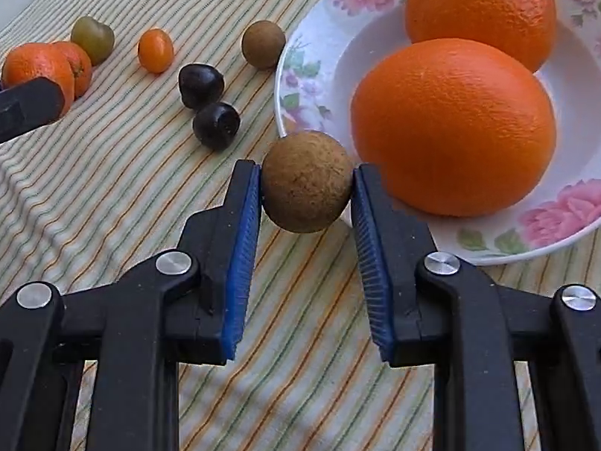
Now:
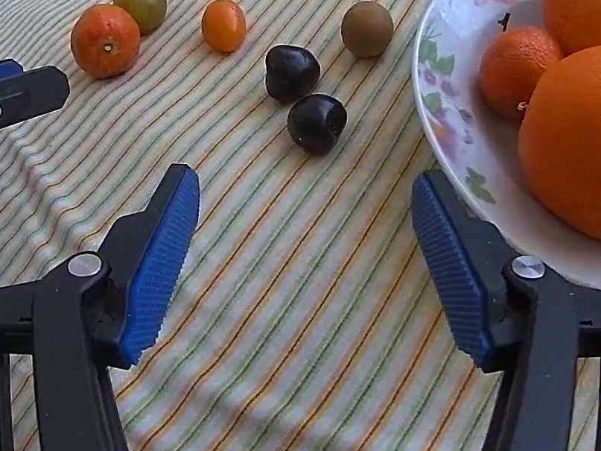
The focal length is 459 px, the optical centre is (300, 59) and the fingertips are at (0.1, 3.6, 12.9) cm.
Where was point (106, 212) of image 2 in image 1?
[80, 219]
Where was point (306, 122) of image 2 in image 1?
[203, 126]
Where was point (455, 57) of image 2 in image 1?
[322, 62]
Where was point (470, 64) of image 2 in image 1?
[342, 67]
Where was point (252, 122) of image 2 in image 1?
[171, 128]
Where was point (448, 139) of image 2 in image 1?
[299, 131]
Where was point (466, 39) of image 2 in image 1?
[339, 45]
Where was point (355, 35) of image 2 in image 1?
[253, 50]
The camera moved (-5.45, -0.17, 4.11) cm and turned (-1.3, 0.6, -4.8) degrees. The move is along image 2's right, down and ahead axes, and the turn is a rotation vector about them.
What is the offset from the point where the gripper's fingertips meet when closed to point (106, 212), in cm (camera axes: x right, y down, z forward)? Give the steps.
Match in image 1: (80, 219)
Lens distortion: too large to triangulate
Estimated depth ≈ 17.4 cm
Right of the camera ≈ -8.2 cm
Down from the camera ≈ 6.5 cm
From the fingertips = (right, down, depth) − fingertips = (-8.2, 6.5, 17.4) − (0.1, 3.6, 12.9) = (-8.3, 2.9, 4.5) cm
Between the fingers? no
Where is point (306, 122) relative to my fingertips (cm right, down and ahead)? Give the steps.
Match in image 1: (203, 126)
Lens distortion: small
Corrected for the turn = (203, 126) rotated by (1.3, -0.6, 4.8) degrees = (193, 107)
Disparity in x = 193 − 306 = -113 px
Pixels from centre = 193 − 300 = -107 px
Depth = (focal length × move right − pixels from centre × move ahead) / disparity = (459 × (-5.45) − (-107) × 4.11) / (-113) = (-2501.55 − (-439.77)) / (-113) = -2061.78 / (-113) = 18.2 cm
Right of the camera = (x − centre x) × depth / focal length = (306 − 300) × 18.2 / 459 = 0.2 cm
Down from the camera = (y − centre y) × depth / focal length = (122 − 59) × 18.2 / 459 = 2.5 cm
From the fingertips = (right, down, depth) − fingertips = (0.2, 2.5, 18.2) − (0.1, 3.6, 12.9) = (0.1, -1.1, 5.3) cm
Between the fingers? no
